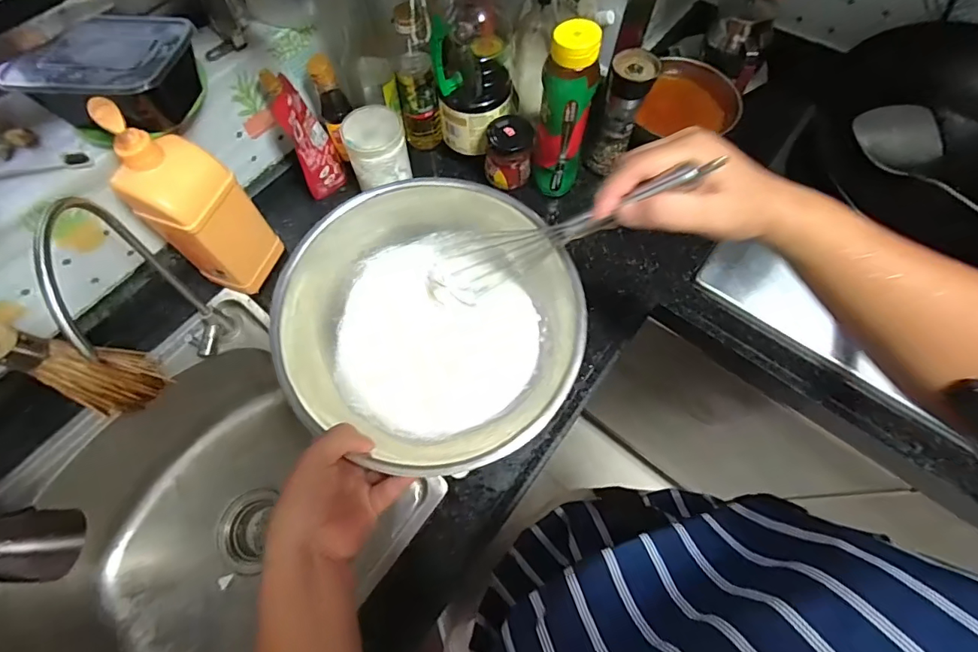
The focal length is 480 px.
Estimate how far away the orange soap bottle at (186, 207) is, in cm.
55.5
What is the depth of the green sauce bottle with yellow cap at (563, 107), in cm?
61.9
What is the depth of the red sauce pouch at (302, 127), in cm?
66.7
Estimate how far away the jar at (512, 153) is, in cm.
69.1
